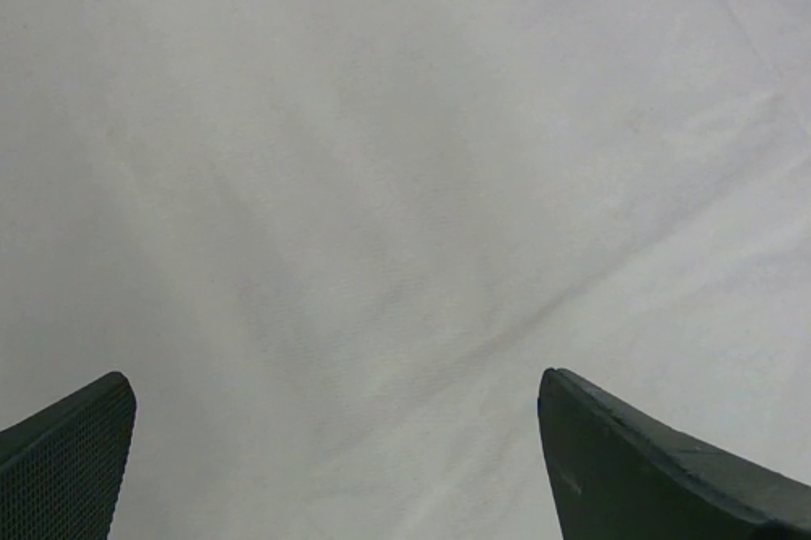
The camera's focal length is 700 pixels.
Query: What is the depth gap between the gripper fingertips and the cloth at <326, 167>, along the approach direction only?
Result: roughly 153 mm
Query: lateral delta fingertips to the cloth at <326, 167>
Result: left by 4 mm
